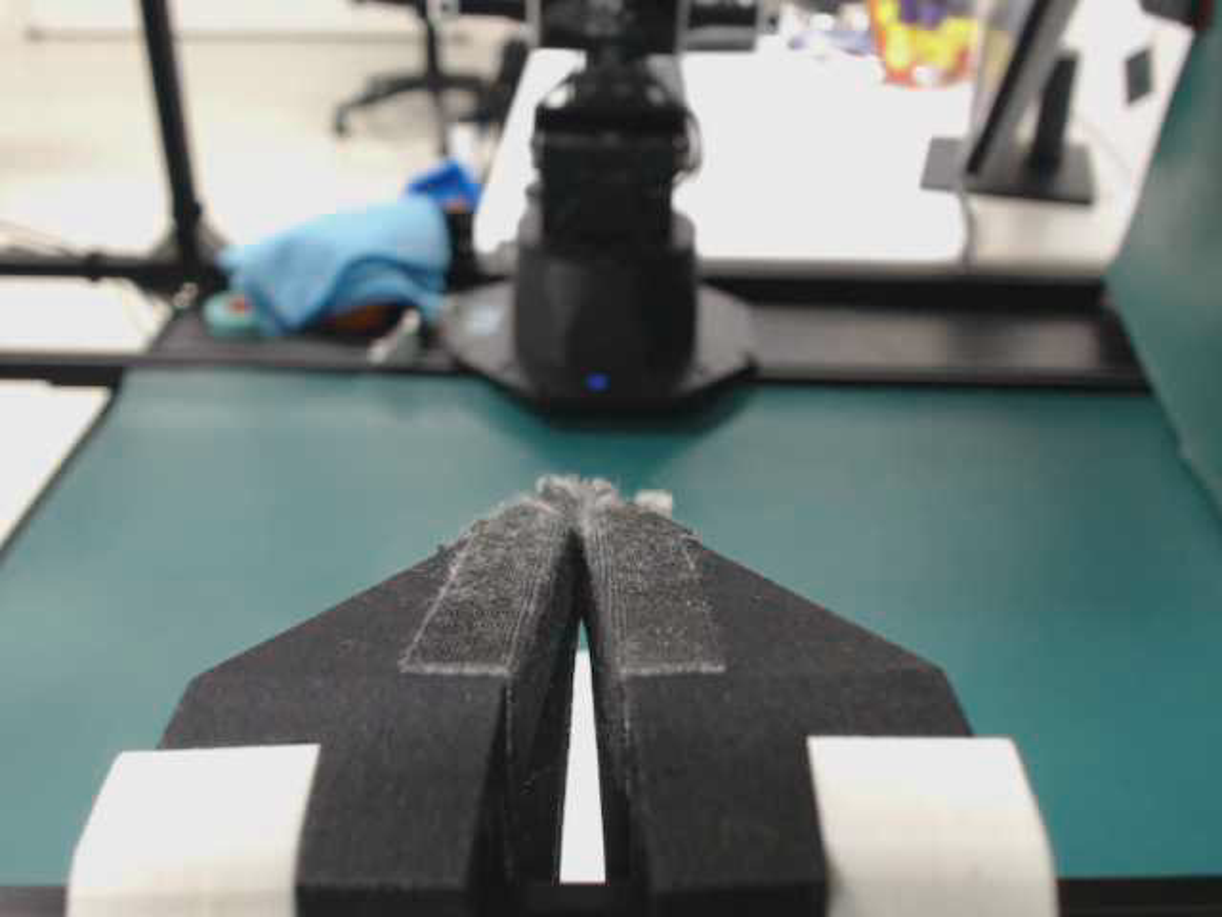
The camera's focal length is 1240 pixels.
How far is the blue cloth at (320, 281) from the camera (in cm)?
93.3
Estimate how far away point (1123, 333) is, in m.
0.937
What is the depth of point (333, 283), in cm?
86.7
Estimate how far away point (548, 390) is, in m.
0.776
